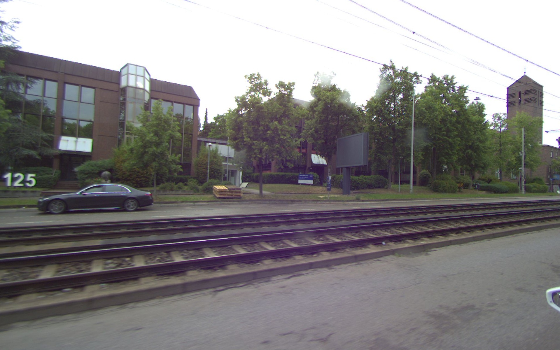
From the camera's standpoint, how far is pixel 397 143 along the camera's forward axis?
36510 millimetres

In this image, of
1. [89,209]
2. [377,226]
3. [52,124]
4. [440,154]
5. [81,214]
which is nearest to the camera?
[377,226]

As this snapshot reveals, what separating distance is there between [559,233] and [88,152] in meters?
32.3

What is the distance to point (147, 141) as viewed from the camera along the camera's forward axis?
60.1 feet

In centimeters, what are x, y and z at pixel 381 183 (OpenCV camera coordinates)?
(1281, 75, 3712)

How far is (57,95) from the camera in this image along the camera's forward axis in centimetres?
2616

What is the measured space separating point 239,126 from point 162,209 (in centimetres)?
1004

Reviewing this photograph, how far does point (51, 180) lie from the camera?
78.0 feet

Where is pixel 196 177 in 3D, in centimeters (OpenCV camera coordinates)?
(-926, 2, 3100)

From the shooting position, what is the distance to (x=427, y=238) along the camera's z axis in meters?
6.59

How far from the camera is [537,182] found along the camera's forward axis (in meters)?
52.1

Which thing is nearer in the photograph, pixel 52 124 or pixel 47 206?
pixel 47 206

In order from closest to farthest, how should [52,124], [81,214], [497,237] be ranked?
[497,237] → [81,214] → [52,124]

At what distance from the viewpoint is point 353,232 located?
26.7 ft

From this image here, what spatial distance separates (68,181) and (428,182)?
43.2 meters

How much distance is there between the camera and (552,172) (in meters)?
62.6

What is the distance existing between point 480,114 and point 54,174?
2092 inches

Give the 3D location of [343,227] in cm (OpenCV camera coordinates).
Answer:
(178, 142, 837)

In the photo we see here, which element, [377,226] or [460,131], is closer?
[377,226]

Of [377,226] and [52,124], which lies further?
[52,124]

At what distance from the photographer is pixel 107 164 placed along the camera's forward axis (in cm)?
2370

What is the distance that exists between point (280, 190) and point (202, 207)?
38.5 feet

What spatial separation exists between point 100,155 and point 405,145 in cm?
3168
